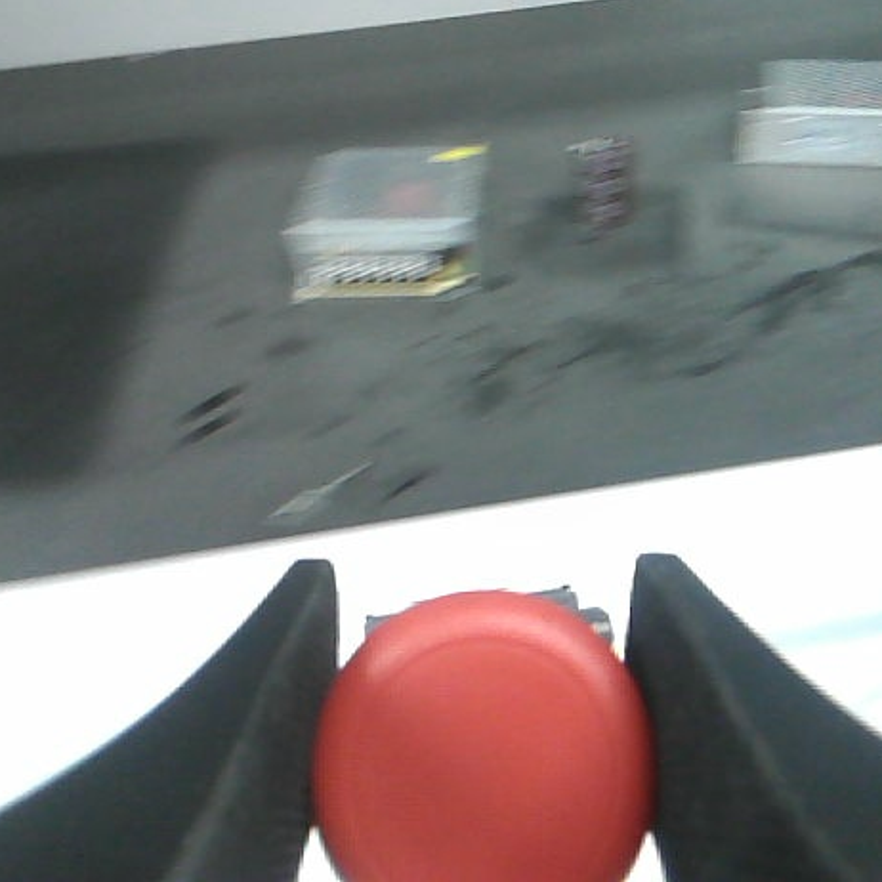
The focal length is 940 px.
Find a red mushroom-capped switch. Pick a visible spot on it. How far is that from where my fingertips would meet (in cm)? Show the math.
Where the fingertips would meet: at (491, 618), depth ≈ 12.0 cm
Red mushroom-capped switch: at (483, 753), depth ≈ 8.2 cm
Forward = object depth - fingertip depth = 8.2 - 12.0 = -3.8 cm
Right of the fingertips ≈ -0.1 cm
Down from the fingertips ≈ 0.2 cm
Distance = √(forward² + right² + down²) = √((-3.8)² + (-0.1)² + 0.2²) = 3.8 cm
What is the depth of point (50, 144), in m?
0.76
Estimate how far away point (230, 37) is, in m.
0.95
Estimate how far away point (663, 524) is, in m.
0.36
